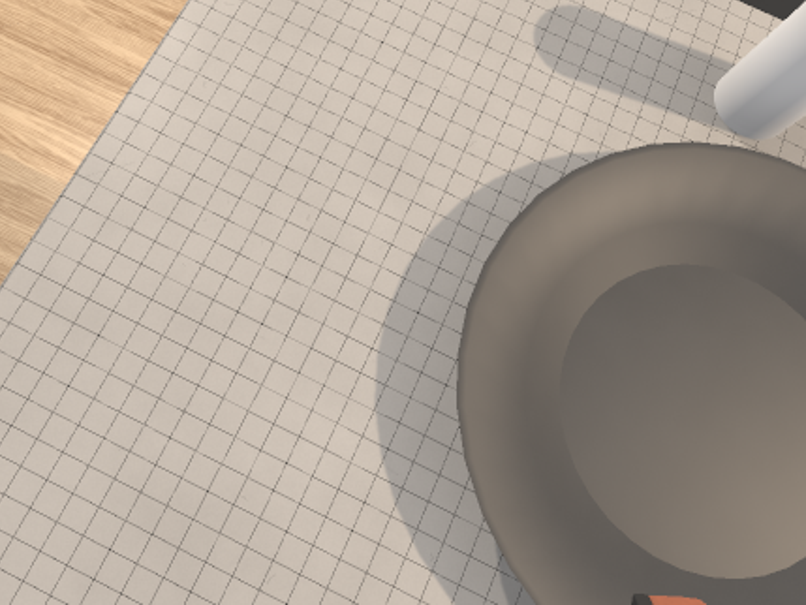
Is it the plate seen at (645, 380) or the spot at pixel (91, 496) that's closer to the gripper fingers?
the spot at pixel (91, 496)

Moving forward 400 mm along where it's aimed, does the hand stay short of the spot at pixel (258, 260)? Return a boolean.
false

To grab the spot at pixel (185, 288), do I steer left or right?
left

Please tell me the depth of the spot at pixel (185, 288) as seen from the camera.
274 mm

